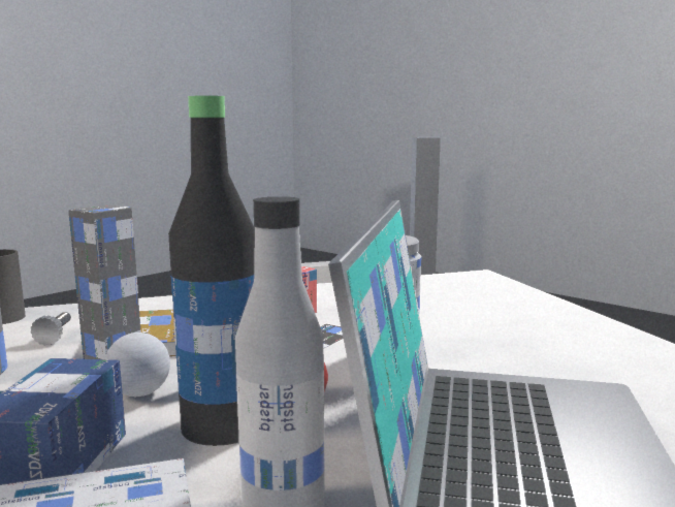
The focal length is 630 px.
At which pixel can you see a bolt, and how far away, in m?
(49, 328), 0.802 m

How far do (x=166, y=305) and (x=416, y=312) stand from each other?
47.9 centimetres

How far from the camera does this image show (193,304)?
0.529 meters

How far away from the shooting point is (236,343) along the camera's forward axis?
0.414m

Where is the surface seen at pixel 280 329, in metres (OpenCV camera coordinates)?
(-0.037, 0.049, 0.399)

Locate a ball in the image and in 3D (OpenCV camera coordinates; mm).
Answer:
[140,362], at (-197, 110, 624)

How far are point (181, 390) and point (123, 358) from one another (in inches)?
3.90

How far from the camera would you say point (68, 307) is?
0.980m

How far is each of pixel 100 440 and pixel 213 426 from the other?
0.094 meters

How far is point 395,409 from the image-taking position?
473 mm

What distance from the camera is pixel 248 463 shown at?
0.422m

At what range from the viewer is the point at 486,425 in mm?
567

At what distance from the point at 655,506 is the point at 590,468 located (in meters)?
0.057

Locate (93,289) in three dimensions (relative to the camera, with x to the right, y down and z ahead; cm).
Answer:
(-25.8, 3.8, 65.8)

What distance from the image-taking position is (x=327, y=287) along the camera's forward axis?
1.100m

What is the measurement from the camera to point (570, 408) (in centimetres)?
60.5

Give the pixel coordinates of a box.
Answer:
(104, 276)
